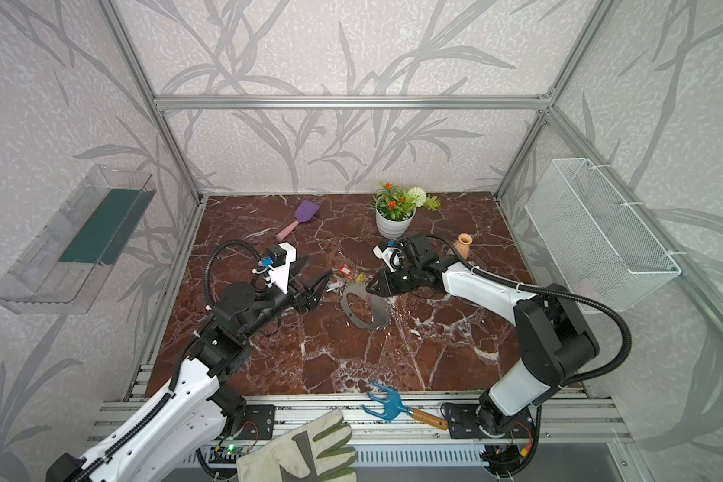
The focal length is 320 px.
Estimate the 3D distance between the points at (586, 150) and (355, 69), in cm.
65.0
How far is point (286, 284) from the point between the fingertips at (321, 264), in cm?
10.6
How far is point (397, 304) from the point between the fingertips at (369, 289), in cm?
12.3
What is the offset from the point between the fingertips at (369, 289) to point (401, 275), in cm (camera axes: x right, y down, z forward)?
6.9, -5.3, -9.7
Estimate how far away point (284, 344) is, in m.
0.872
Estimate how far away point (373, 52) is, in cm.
87.3
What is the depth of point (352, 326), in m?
0.901
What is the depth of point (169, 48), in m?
0.857
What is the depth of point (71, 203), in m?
0.683
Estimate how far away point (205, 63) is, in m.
0.887
